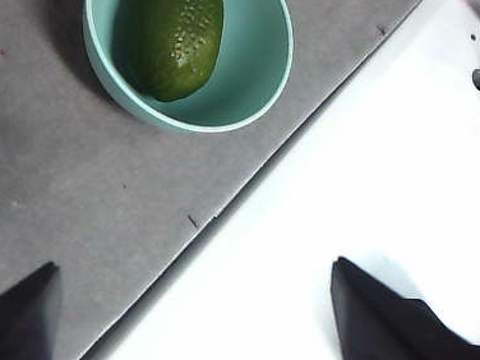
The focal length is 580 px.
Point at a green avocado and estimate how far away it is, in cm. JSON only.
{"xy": [170, 12], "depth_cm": 30.4}
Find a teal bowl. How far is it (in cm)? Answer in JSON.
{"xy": [253, 69], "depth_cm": 34.5}
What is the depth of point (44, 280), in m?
0.110
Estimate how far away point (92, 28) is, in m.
0.276
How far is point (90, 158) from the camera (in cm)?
32.1
